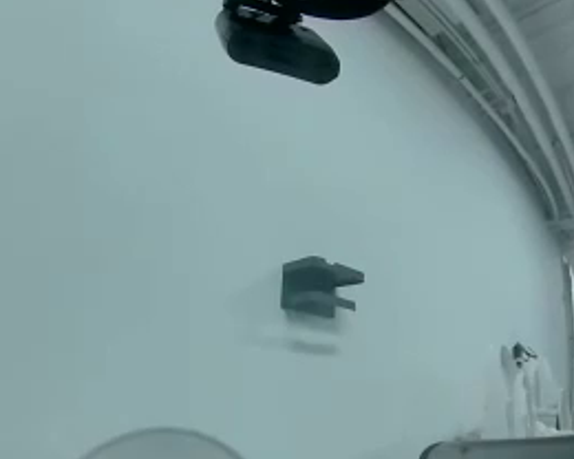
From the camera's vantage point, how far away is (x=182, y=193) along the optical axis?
2.031 ft

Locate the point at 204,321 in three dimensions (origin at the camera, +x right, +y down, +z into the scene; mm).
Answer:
(-146, 163, 569)

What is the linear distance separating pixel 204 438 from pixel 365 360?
2.153 ft

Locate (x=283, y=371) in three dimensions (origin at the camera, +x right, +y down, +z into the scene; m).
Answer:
(0.002, 0.292, 0.653)

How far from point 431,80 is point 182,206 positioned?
1712 millimetres

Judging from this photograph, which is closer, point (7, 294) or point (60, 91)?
point (7, 294)

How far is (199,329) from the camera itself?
55.8 cm

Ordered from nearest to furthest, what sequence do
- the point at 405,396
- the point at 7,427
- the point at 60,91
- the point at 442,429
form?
1. the point at 7,427
2. the point at 60,91
3. the point at 405,396
4. the point at 442,429

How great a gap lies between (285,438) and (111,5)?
1.033 m

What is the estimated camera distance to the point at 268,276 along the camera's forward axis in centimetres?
69.5

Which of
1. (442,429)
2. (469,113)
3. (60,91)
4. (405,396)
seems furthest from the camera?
(469,113)

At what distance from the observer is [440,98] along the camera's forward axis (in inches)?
70.47

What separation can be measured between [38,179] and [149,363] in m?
0.359

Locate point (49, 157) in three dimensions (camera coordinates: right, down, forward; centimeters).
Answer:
(-38.2, -14.0, 47.2)

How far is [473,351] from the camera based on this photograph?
1.305 metres

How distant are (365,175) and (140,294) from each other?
0.770 m

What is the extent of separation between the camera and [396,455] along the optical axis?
836 mm

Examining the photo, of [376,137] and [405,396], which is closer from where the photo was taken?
[405,396]

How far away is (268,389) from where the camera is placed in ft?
2.021

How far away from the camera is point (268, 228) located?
0.734m

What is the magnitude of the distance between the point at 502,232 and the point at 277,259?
69.74 inches

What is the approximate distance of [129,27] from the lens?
663mm
